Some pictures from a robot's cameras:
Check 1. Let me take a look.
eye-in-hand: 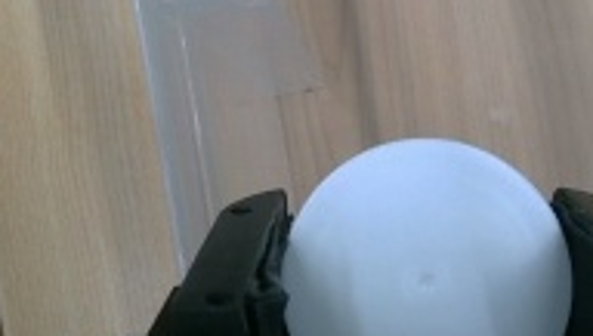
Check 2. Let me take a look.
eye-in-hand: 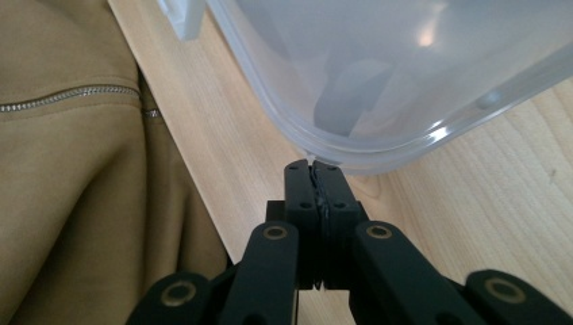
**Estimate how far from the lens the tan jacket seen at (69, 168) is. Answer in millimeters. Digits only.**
183

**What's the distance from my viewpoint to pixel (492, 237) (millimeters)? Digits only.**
189

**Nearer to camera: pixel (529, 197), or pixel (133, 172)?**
pixel (529, 197)

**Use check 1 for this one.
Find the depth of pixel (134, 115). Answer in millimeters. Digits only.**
224

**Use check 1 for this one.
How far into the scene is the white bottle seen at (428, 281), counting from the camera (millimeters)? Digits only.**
76

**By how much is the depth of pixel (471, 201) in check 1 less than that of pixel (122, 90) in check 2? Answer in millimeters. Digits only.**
143

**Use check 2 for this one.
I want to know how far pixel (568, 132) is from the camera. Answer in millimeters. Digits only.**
184

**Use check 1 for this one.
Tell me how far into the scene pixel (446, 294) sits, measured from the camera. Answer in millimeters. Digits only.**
76

